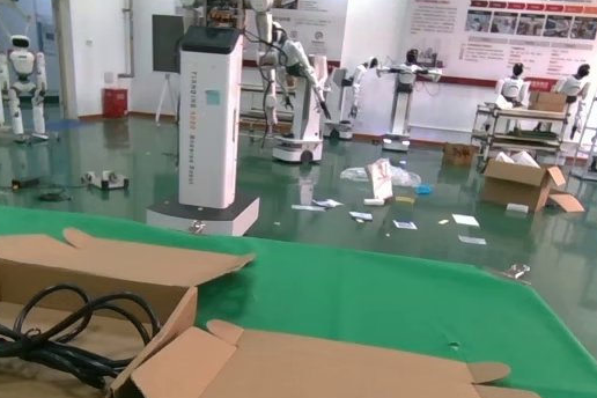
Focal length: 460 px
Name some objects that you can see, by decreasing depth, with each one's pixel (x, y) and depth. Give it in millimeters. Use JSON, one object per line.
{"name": "red box", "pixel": [115, 102], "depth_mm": 6745}
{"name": "white humanoid robot", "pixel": [343, 115], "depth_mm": 6668}
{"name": "white humanoid robot", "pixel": [397, 139], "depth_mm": 6606}
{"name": "white humanoid robot", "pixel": [514, 89], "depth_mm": 6106}
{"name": "metal cart", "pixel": [545, 149], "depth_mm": 6020}
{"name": "white humanoid robot", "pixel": [576, 86], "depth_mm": 5915}
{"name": "white humanoid robot", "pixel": [303, 144], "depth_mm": 5476}
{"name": "clear plastic bag", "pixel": [399, 177], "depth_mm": 4979}
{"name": "open cardboard box", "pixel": [506, 183], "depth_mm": 4506}

